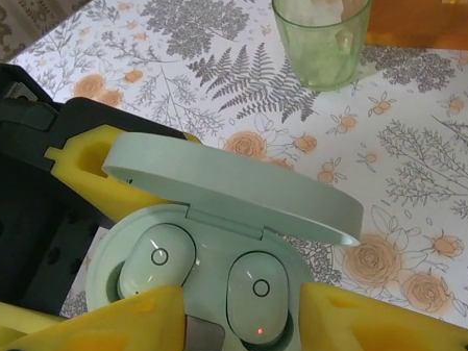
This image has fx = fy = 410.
In image terms, which way, right or left, should the gripper shift to go from the tiny pale whitish plastic earbud at <163, 257> over to the translucent green plastic cup?
a: right b: left
a: right
Printing this photo line by line beginning at the top, would the translucent green plastic cup start printing later than the tiny pale whitish plastic earbud at <163, 257>?
a: no b: yes
a: no
After rotating the frame by 180°, which direction from the tiny pale whitish plastic earbud at <163, 257>, left or right, would you look to find the translucent green plastic cup?
a: right b: left
b: left
A robot ignoring depth compares the image sizes of the translucent green plastic cup and the tiny pale whitish plastic earbud at <163, 257>. Would it overestimate or underestimate the true size of the tiny pale whitish plastic earbud at <163, 257> relative to the translucent green plastic cup?
a: underestimate b: overestimate
b: overestimate
To get the tiny pale whitish plastic earbud at <163, 257> sharp after focusing on the translucent green plastic cup, would the focus have to move closer in?
a: no b: yes
b: yes
